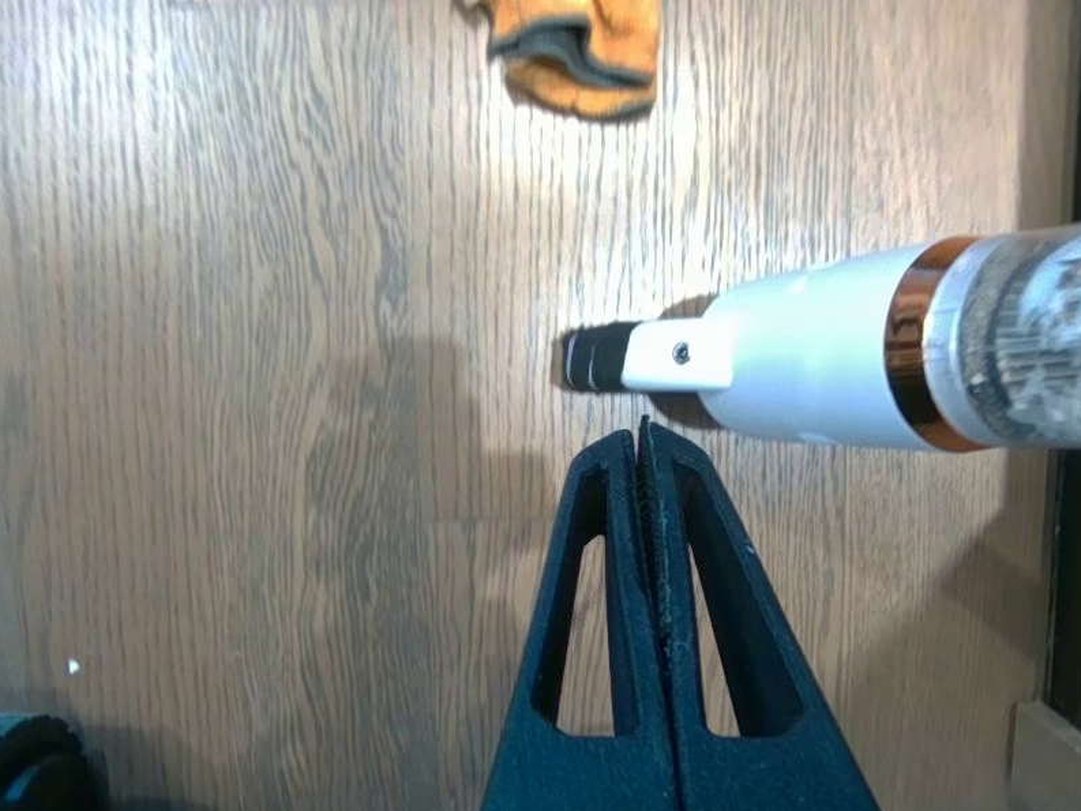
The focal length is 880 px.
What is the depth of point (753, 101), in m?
0.488
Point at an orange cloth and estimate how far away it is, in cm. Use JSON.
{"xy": [580, 45], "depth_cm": 45.5}
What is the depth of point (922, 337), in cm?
27.9
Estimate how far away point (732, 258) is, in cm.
49.9
